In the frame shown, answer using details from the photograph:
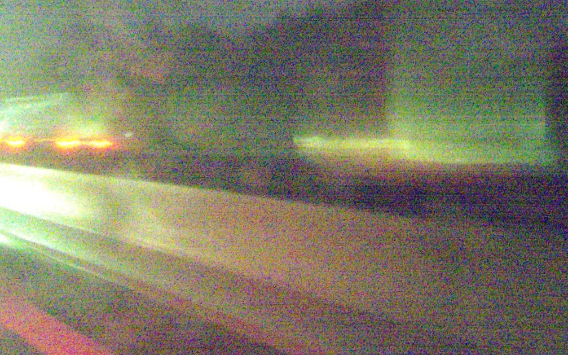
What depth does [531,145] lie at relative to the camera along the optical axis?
27249mm

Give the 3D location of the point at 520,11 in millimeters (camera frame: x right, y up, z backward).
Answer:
(13772, 9370, -30638)

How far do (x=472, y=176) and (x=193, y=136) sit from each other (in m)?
49.4

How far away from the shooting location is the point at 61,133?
40.9 m

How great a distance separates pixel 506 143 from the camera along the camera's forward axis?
2831 cm

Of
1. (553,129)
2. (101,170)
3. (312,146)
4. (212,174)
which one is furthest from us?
(312,146)

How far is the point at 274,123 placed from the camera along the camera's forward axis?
4313cm

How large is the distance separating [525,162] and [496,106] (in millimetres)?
3577

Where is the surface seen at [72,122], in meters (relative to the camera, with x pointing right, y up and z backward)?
(-13.54, 3.58, -38.95)

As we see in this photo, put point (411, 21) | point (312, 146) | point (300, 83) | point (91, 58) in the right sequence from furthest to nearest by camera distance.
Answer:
1. point (300, 83)
2. point (312, 146)
3. point (411, 21)
4. point (91, 58)

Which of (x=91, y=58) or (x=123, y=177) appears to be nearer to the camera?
(x=91, y=58)

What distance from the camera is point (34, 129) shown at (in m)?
45.0

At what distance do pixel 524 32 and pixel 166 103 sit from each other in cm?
3539

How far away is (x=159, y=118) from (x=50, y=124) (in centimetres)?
1518

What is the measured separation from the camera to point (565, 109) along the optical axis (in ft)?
86.6

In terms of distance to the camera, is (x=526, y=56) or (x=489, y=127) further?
(x=489, y=127)

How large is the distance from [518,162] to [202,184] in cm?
2233

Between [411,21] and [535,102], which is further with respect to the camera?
[535,102]

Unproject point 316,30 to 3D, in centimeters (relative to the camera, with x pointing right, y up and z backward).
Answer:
(256, 1126, -4386)

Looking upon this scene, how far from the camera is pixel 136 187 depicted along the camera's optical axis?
10307 mm

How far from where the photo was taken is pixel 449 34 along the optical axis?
13.3 ft

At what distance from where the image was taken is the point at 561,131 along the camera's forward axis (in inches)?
1048

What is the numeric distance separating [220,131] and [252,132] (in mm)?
4495
